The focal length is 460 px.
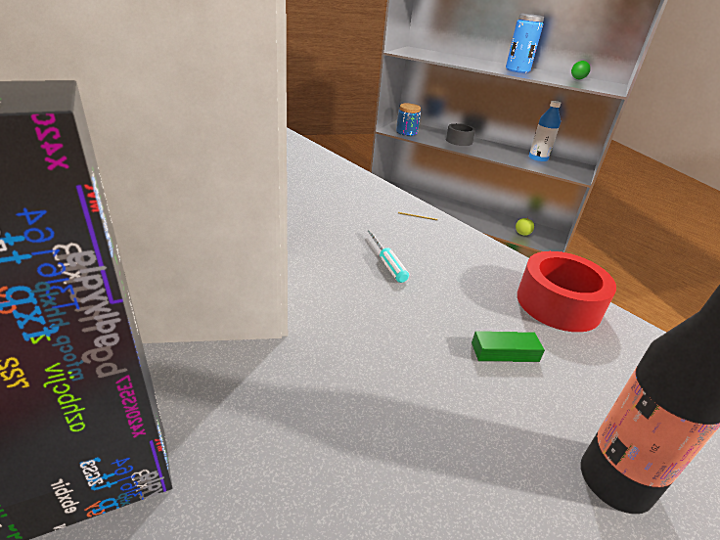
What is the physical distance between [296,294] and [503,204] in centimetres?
135.7

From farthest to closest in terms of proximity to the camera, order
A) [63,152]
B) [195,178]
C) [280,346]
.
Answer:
[280,346]
[195,178]
[63,152]

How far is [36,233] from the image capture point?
0.21 metres

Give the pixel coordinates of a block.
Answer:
[507, 346]

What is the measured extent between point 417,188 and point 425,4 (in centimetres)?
66.0

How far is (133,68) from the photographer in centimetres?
32.9

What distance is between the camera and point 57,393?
263mm

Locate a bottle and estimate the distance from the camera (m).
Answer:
(676, 397), 0.303 m

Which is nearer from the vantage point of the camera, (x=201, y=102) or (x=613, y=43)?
(x=201, y=102)

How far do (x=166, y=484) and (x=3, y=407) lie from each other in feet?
0.46

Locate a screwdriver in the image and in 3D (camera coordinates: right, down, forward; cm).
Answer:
[391,261], at (4.3, -1.1, 61.0)

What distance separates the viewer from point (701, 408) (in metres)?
0.30

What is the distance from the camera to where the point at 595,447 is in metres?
0.38

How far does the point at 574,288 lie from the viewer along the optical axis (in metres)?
0.61

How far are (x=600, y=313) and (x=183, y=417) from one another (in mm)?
469

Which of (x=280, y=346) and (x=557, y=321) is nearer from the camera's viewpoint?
(x=280, y=346)

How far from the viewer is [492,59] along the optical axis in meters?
1.51

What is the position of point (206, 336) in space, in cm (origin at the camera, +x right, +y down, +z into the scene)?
(-16.2, 7.0, 48.4)

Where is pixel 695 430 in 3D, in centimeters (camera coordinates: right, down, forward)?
(22.6, 10.9, 30.9)

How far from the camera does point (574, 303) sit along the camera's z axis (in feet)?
1.73
